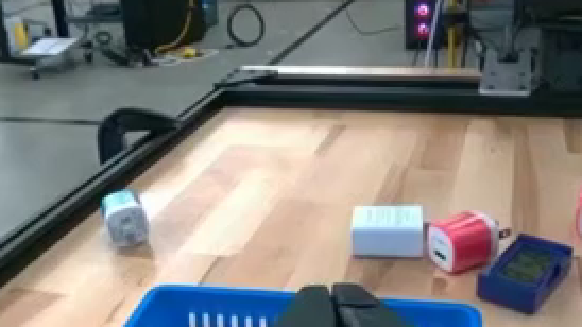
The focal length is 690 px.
How far back from pixel column 540, row 111 is pixel column 173, row 79 along the optical axis, in m?
Close to 3.165 metres.
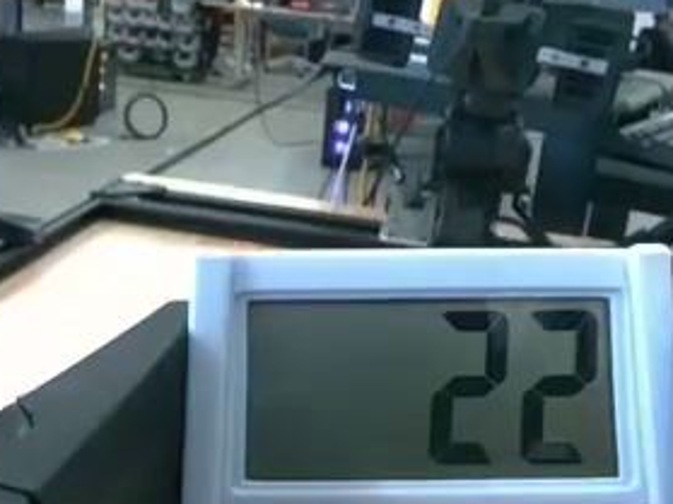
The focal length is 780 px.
How far back from pixel column 90, row 266 is pixel column 107, row 104 along the optical axis, in m?
Close to 3.904 metres.
